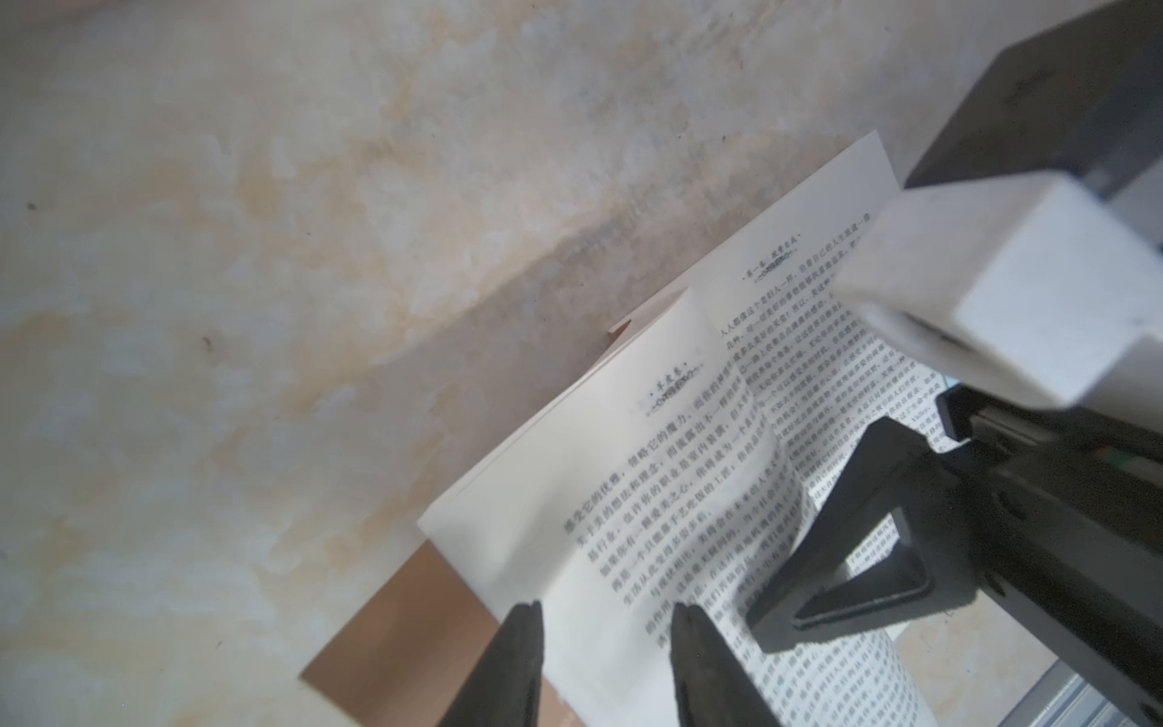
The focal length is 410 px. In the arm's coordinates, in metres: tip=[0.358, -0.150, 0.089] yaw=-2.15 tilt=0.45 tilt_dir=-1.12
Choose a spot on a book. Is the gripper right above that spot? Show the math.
Book: pixel (648, 498)
Going straight down, the gripper lands at: (571, 561)
Gap right in the picture: about 0.025 m
Gap up in the picture: about 0.011 m
Picture right, in the arm's axes = (cos(yaw), sin(yaw)) = (cos(-2.15), sin(-2.15)) = (-0.547, -0.837)
Picture up, in the arm's axes = (-sin(yaw), cos(yaw)) = (0.837, -0.547)
Move = gap right * picture right + gap up * picture up = 0.025 * (-0.547, -0.837) + 0.011 * (0.837, -0.547) = (-0.004, -0.027) m
Goal = tip + move = (0.358, -0.150) + (-0.004, -0.027) = (0.354, -0.177) m
Length of the move = sqrt((-0.004)^2 + (-0.027)^2) = 0.027 m
Lined up (within 0.02 m)? 0.027 >= 0.02, so no
